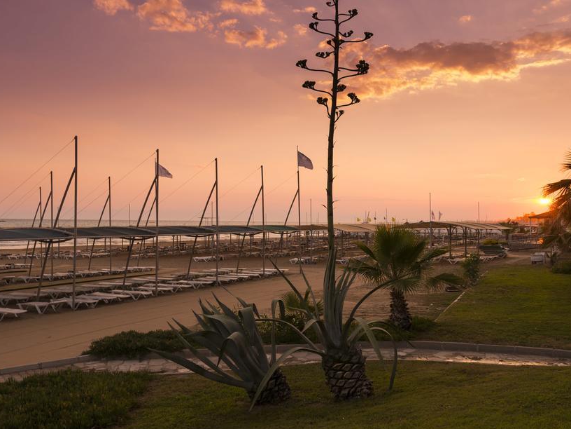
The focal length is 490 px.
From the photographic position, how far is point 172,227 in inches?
1015

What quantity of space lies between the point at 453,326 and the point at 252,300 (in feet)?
29.9

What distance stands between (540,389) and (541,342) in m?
5.16

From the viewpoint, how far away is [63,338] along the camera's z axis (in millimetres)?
13034

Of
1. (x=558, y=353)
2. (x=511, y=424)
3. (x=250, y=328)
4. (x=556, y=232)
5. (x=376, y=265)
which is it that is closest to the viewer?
(x=511, y=424)

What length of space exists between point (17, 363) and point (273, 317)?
713 cm

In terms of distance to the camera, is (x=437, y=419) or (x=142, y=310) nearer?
(x=437, y=419)

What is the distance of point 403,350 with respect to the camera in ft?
34.2

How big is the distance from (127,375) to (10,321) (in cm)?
931

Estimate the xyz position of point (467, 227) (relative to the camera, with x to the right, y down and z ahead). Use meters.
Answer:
(13.72, 0.97, 36.47)

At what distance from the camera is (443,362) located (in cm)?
903

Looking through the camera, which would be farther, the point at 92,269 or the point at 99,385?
the point at 92,269

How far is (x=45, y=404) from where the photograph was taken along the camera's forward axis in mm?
7138

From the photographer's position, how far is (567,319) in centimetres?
1247

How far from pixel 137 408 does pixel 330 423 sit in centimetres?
313

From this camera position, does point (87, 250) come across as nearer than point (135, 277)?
No

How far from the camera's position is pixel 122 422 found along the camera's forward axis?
6.80 m

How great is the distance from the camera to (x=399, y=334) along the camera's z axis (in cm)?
1110

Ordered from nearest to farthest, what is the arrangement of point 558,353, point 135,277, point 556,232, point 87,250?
point 558,353, point 556,232, point 135,277, point 87,250

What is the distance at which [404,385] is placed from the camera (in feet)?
24.5

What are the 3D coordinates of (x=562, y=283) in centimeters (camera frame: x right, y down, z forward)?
(1137, 282, 1980)

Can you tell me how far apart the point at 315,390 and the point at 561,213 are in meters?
10.0

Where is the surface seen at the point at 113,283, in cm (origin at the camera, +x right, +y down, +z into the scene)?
(-830, 332, 2368)
